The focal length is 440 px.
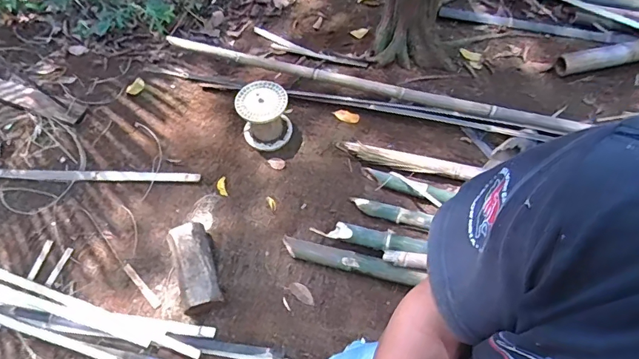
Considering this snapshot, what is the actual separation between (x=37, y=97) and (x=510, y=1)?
213.1 centimetres

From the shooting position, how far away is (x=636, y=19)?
69.24 inches

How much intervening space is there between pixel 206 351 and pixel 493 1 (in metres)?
1.891

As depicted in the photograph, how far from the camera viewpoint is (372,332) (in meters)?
1.432

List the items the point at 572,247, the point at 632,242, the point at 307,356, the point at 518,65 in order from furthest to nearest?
the point at 518,65 > the point at 307,356 > the point at 572,247 > the point at 632,242

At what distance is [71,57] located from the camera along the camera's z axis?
6.875ft

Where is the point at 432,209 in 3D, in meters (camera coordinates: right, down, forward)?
(0.411, 0.109, 1.593)

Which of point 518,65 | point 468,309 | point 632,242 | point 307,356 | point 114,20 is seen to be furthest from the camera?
point 114,20

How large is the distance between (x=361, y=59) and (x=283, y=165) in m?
0.627

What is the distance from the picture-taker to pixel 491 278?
1.005ft

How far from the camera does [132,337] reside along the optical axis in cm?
142.2

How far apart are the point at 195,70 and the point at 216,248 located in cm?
90.9

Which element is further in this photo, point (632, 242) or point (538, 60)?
point (538, 60)

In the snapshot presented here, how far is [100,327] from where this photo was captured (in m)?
1.443

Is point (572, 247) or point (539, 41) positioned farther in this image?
point (539, 41)

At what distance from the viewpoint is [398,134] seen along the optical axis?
5.690 feet

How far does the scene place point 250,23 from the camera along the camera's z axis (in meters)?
2.217

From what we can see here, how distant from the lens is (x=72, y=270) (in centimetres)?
155.5

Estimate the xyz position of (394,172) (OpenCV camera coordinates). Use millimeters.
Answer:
(282, -26, 1636)

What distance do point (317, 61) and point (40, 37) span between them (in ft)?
4.606

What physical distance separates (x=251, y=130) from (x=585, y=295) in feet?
5.334

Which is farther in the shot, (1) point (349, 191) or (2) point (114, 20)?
(2) point (114, 20)

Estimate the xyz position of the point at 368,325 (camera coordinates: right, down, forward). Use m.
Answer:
(0.161, 0.483, 1.445)
